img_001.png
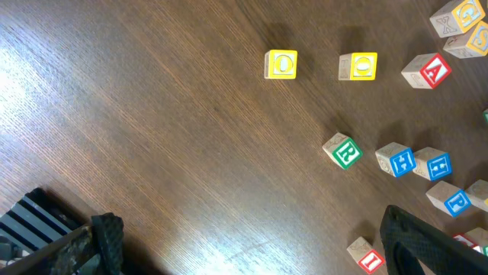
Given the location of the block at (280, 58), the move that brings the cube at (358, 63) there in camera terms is 0.090 metres left, 0.003 metres up and 0.009 metres back.
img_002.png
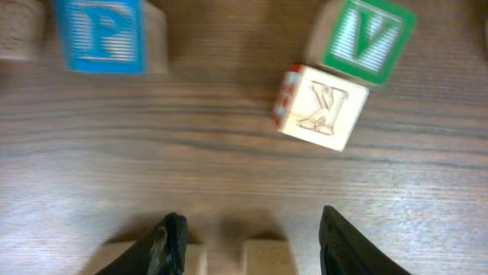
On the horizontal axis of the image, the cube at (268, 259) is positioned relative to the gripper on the right.
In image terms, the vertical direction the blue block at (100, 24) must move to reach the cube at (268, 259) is down.
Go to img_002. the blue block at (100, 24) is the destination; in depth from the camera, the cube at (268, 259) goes closer
